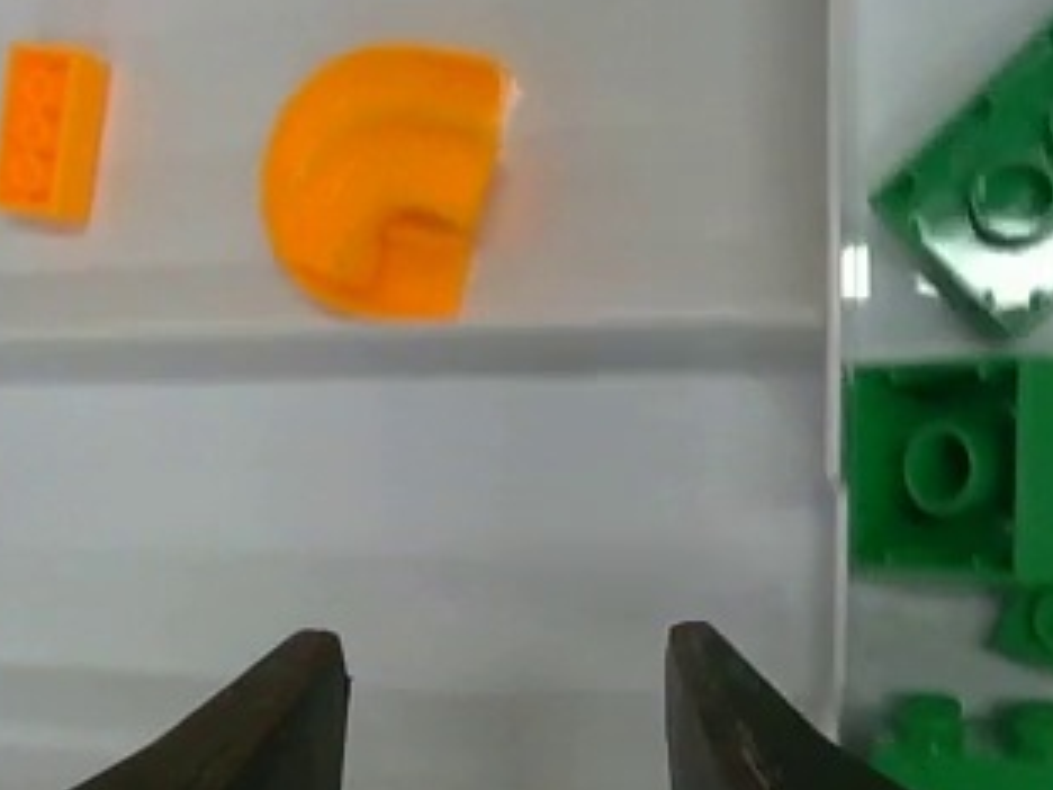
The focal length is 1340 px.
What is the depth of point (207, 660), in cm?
25.2
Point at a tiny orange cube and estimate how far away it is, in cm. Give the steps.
Position in the image: (52, 119)
Endpoints: (35, 221), (65, 44)
Apparent span = √((65 - 35)² + (221 - 44)²) = 180 px
Real span ≈ 3.3 cm
Depth = focal length × real span / apparent span = 1340 × 3.3 / 180 = 24.6 cm
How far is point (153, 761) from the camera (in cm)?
10.3
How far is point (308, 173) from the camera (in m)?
0.234
